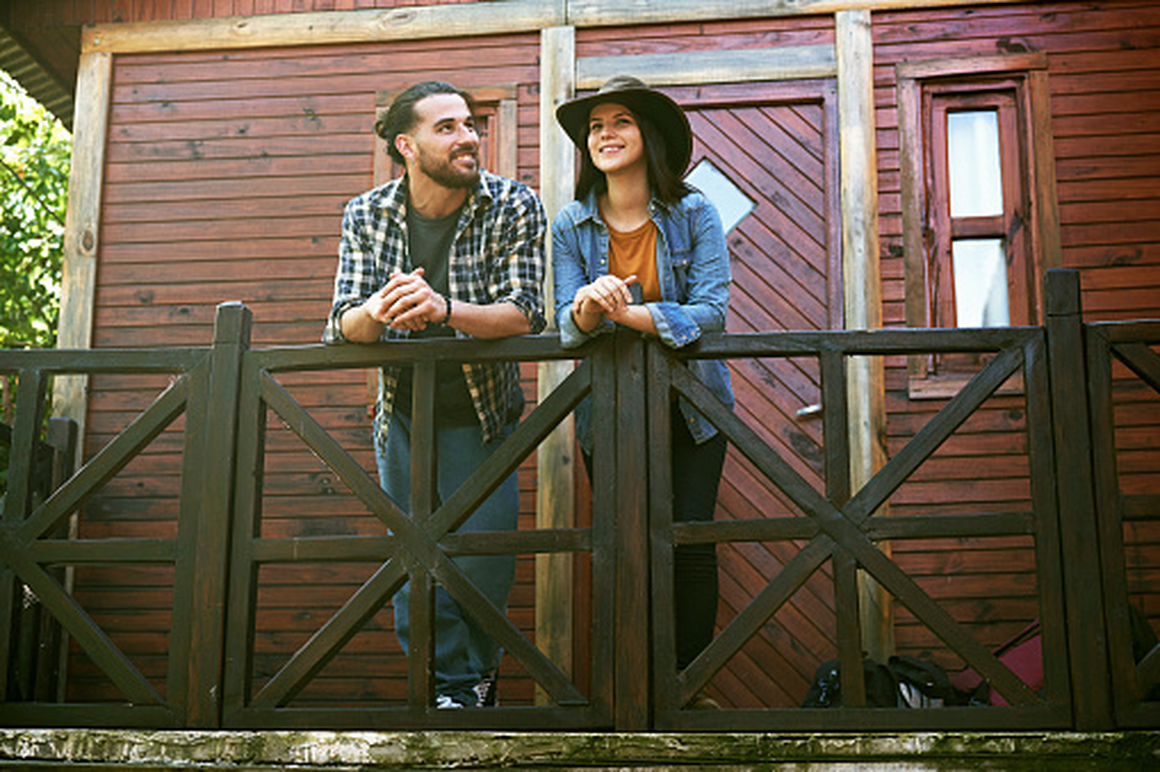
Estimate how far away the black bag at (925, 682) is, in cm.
467.6
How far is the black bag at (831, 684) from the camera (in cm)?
455.9
